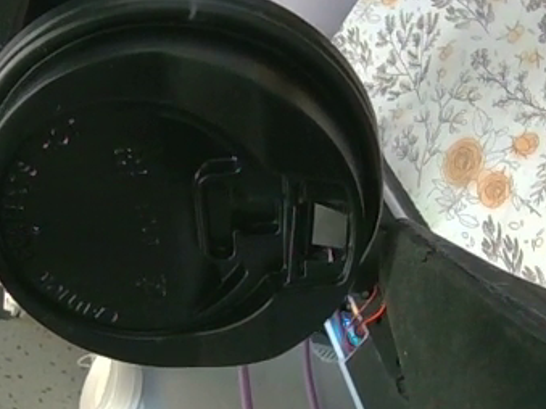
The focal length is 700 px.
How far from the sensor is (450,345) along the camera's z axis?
4.60 inches

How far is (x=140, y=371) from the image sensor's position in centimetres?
92.6

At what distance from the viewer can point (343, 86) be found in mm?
135

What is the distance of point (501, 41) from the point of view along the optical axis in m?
0.56

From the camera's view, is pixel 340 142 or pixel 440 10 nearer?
pixel 340 142

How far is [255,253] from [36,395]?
2.48 m

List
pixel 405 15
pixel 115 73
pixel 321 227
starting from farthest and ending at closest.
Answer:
pixel 405 15
pixel 321 227
pixel 115 73

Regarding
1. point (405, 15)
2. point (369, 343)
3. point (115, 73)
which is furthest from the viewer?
point (405, 15)

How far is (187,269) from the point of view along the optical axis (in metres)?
0.15

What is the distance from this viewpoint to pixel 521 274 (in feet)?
1.64

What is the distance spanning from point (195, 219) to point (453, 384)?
0.183ft

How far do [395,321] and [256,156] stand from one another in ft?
0.14

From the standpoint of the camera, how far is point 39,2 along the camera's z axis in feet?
0.65

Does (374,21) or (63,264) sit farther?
(374,21)

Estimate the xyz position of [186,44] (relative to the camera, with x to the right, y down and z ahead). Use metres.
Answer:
(-0.016, -0.028, 0.121)

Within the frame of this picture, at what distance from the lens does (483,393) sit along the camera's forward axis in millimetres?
105

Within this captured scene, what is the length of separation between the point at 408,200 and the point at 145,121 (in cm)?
49.8

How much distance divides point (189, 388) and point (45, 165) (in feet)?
2.38

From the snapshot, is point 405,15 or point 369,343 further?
point 405,15

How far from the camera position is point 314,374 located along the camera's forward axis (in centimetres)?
64.4

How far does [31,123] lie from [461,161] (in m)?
0.48

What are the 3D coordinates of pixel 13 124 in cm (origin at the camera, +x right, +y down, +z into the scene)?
(-4.9, -1.5, 12.5)

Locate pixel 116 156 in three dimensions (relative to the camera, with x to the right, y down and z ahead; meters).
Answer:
(-0.030, -0.009, 0.131)
